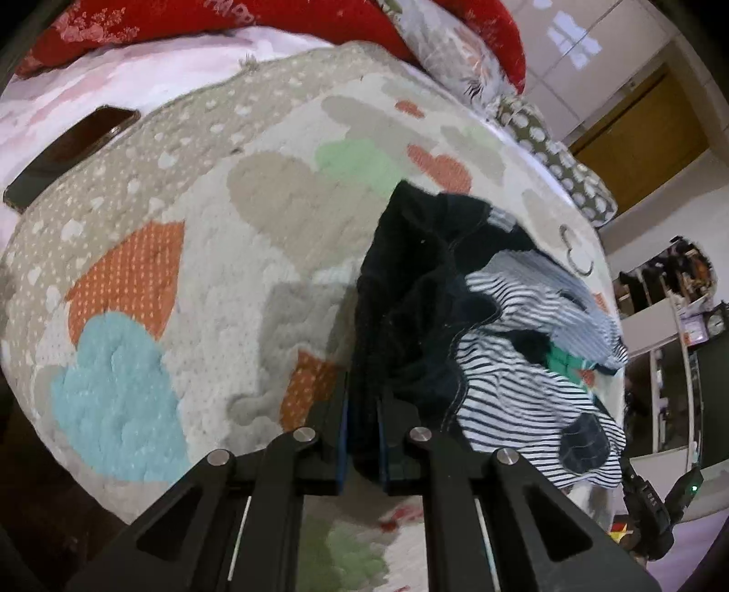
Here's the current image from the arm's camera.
Question: From the camera, how far is point (230, 188)?
Answer: 17.3 cm

Question: Depth check: which is nearer the camera, point (207, 101) or point (479, 113)?
Answer: point (207, 101)

Question: Could you figure out which of point (294, 148) and point (136, 356) is farther away?
Answer: point (294, 148)

Question: Report the depth value at point (169, 347).
Answer: 12.0 cm

Question: Depth reading at point (214, 97)?
Answer: 19.1 cm

